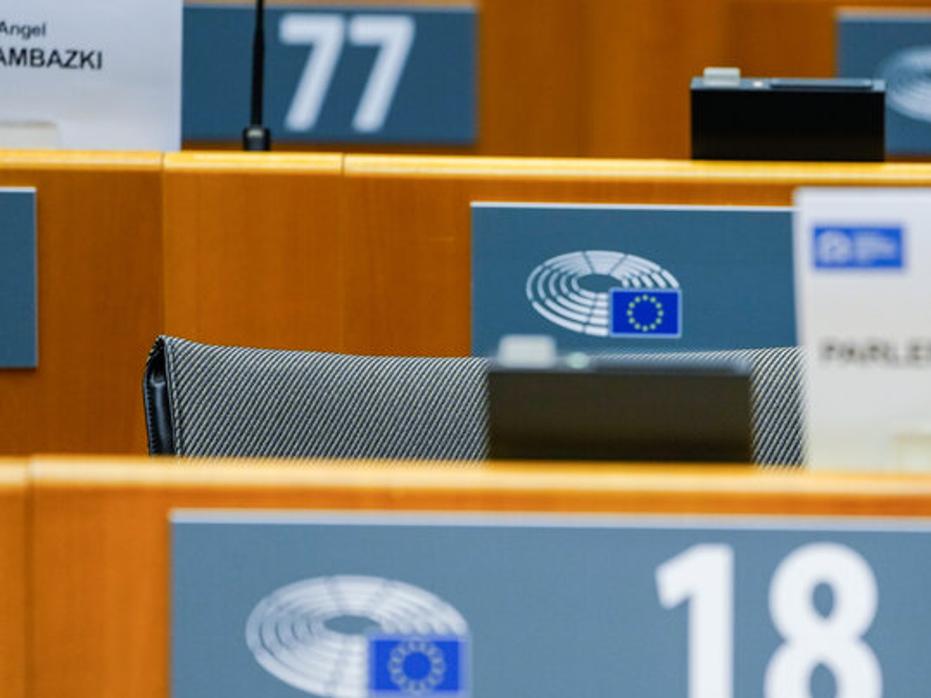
distance the point at (897, 389) to the name plate seen at (586, 643): 1ft
viewer distance to the black electronic device seen at (620, 412): 7ft
distance camera to the name plate seen at (586, 643): 6ft
depth of the point at (289, 481): 6ft
